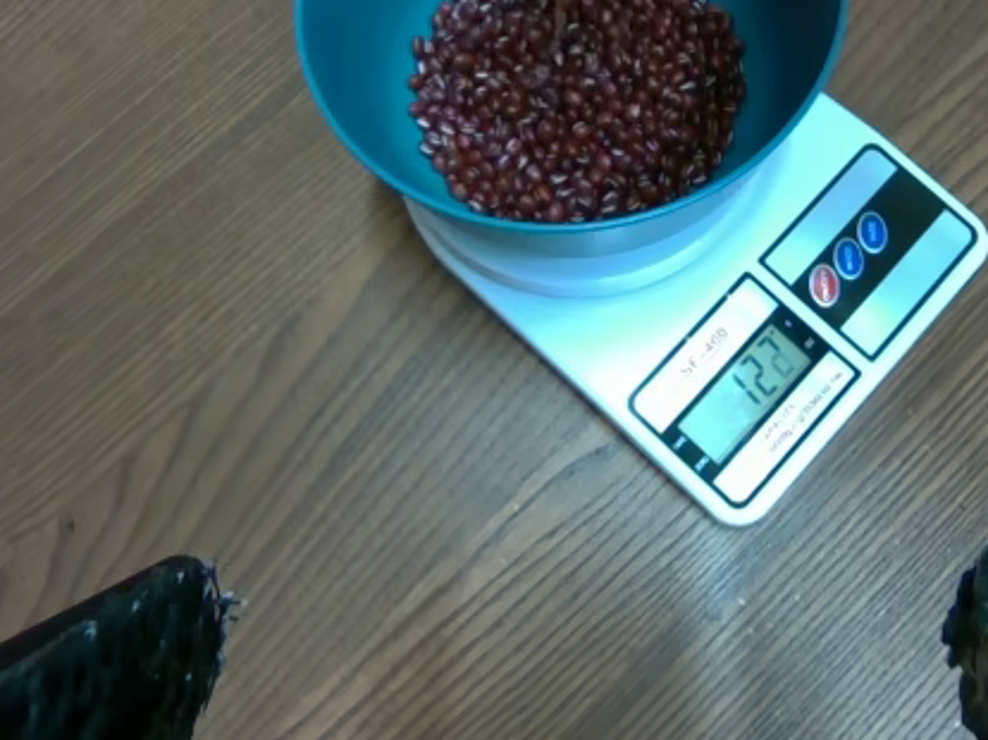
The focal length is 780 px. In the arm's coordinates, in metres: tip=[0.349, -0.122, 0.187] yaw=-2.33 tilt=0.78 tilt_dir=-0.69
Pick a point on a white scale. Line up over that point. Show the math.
White scale: at (786, 378)
Where the gripper would land: (633, 590)
Gap right in the image ~ 0.055 m
Gap up in the image ~ 0.073 m
Image right, in the arm's axes = (cos(yaw), sin(yaw)) = (cos(-2.33), sin(-2.33)) = (-0.688, -0.725)
Image up, in the arm's axes = (-sin(yaw), cos(yaw)) = (0.725, -0.688)
Move = gap right * image right + gap up * image up = 0.055 * (-0.688, -0.725) + 0.073 * (0.725, -0.688) = (0.015, -0.090) m
New position = tip + move = (0.349, -0.122) + (0.015, -0.090) = (0.364, -0.212) m
Length of the move = sqrt(0.015**2 + (-0.090)**2) = 0.091 m
Lined up to begin with (within 0.02 m)? 0.091 >= 0.02, so no
